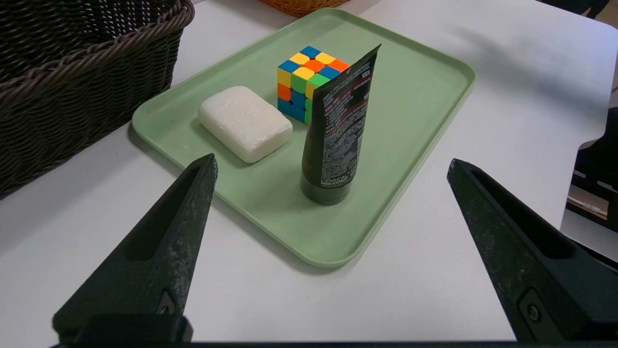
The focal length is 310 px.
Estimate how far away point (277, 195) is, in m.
0.284
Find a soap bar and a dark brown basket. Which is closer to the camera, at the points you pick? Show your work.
Soap bar: at (245, 123), depth ≈ 30.0 cm
Dark brown basket: at (72, 92), depth ≈ 23.9 cm
Depths: 23.9 < 30.0
Closer: dark brown basket
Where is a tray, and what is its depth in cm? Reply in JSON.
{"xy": [425, 96], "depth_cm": 40.0}
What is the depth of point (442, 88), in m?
0.414
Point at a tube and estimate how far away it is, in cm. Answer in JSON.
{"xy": [335, 130], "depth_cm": 21.6}
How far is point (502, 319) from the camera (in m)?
0.235
